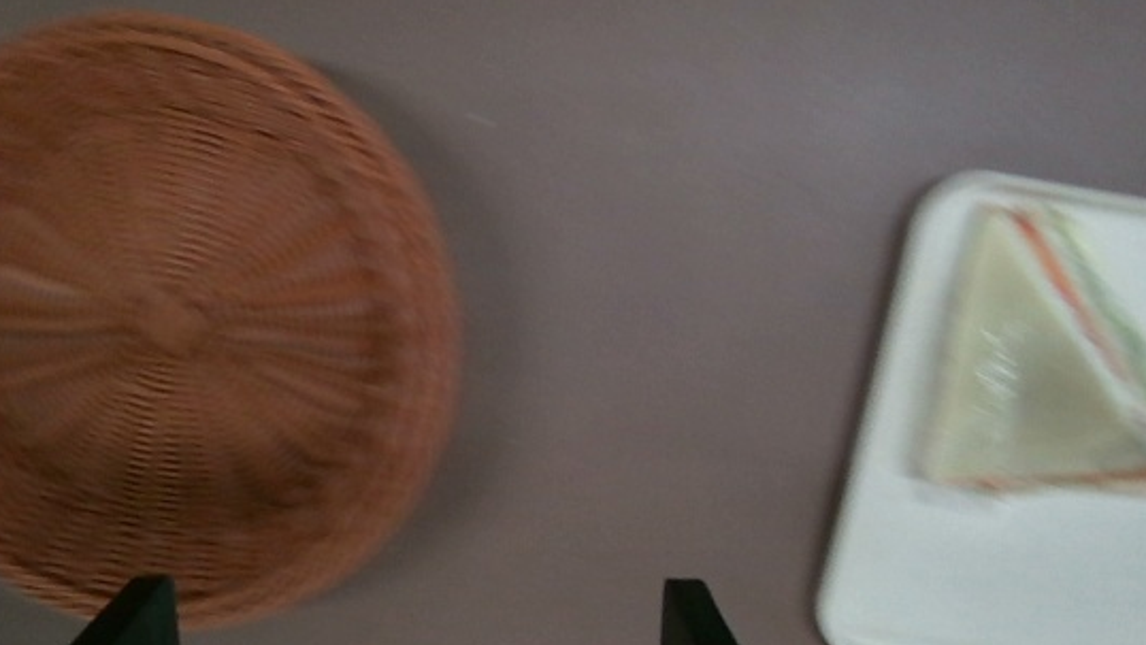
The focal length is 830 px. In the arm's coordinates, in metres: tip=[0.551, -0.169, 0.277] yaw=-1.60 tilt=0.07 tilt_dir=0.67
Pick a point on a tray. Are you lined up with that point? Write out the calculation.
Tray: pixel (951, 616)
Going straight down, the gripper lands at: (486, 367)
Error right in the image ≈ 0.249 m
Error up in the image ≈ -0.137 m
Image right, in the arm's axes = (cos(yaw), sin(yaw)) = (cos(-1.60), sin(-1.60)) = (-0.029, -1.000)
Image up, in the arm's axes = (-sin(yaw), cos(yaw)) = (1.000, -0.029)
Move = error right * image right + error up * image up = 0.249 * (-0.029, -1.000) + (-0.137) * (1.000, -0.029) = (-0.144, -0.245) m
Goal = tip + move = (0.551, -0.169) + (-0.144, -0.245) = (0.407, -0.414) m
Distance to move = sqrt((-0.144)^2 + (-0.245)^2) = 0.284 m
Lined up (within 0.02 m)? 0.284 >= 0.02, so no
